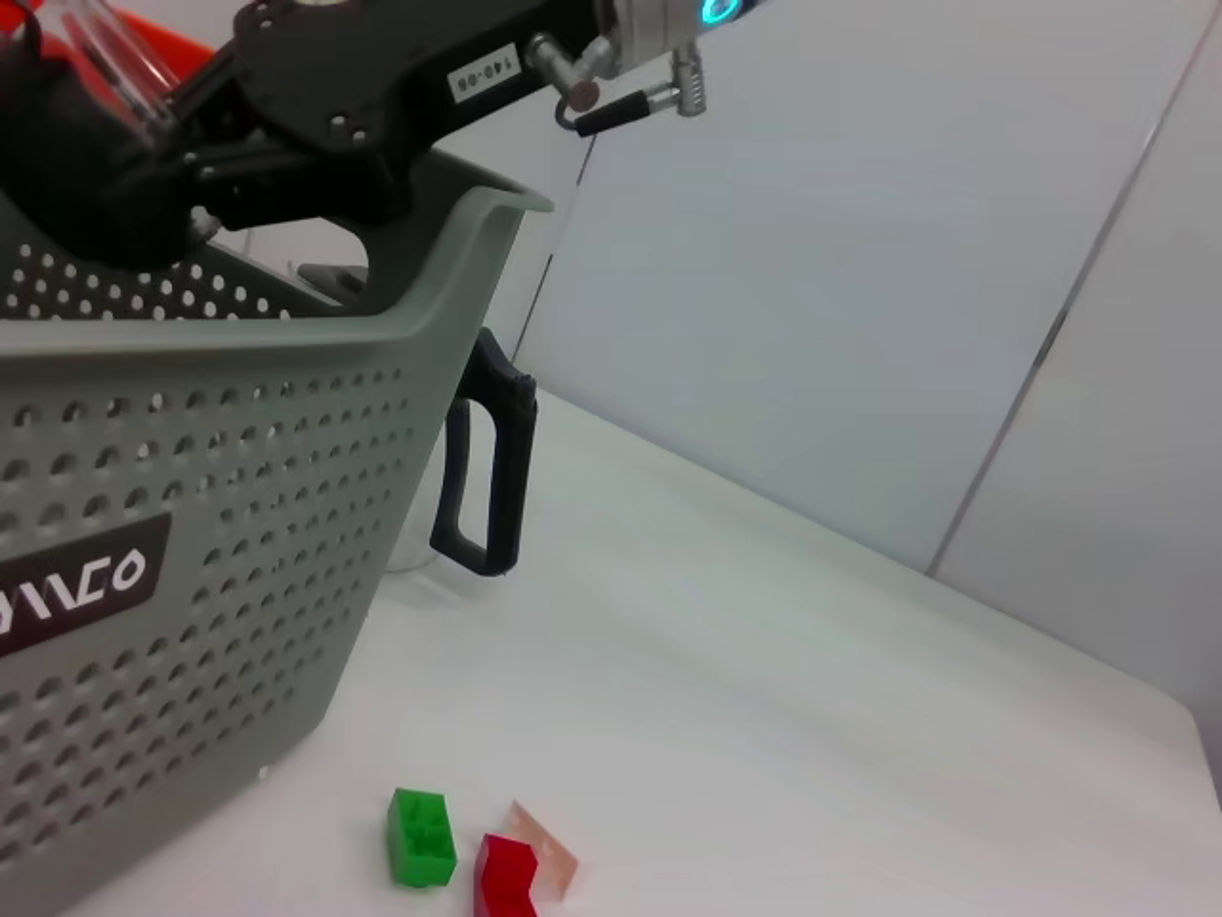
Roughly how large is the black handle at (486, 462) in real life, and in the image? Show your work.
Actual size ~ 10.1 cm
Opposite edges: (471, 570), (502, 351)
Apparent size = sqrt((502 - 471)**2 + (570 - 351)**2) = 221 px
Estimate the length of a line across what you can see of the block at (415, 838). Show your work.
Actual size ~ 1.9 cm
Opposite edges: (388, 838), (451, 838)
Apparent size = 451 - 388 = 63 px
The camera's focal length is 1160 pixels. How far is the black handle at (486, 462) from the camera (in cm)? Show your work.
Depth = focal length * actual size / apparent size = 1160 * 10.1 / 221 = 53.0 cm
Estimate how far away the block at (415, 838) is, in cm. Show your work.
Depth = focal length * actual size / apparent size = 1160 * 1.9 / 63 = 35.0 cm
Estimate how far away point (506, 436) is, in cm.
50.5
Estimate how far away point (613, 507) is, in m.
0.760
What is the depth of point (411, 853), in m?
0.342
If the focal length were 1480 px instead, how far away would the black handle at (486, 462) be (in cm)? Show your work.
Depth = focal length * actual size / apparent size = 1480 * 10.1 / 221 = 67.6 cm
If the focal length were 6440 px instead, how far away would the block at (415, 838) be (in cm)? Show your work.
Depth = focal length * actual size / apparent size = 6440 * 1.9 / 63 = 194.2 cm
